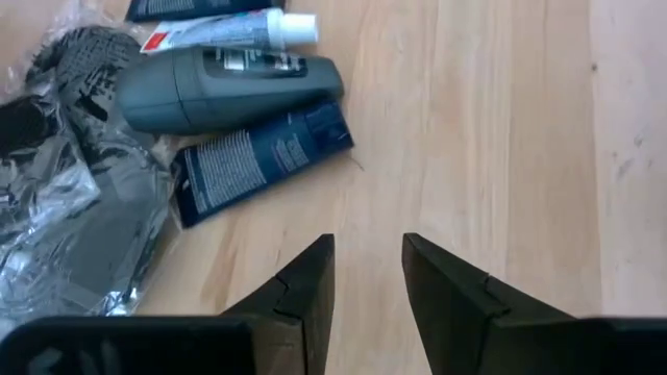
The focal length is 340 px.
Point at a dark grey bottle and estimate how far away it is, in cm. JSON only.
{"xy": [198, 90], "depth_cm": 15.6}
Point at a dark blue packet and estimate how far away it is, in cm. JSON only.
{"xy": [225, 168], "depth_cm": 17.6}
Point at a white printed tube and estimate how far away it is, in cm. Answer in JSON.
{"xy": [267, 29], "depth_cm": 18.9}
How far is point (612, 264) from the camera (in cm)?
16.9
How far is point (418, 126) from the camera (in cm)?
19.2
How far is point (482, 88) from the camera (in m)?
0.197
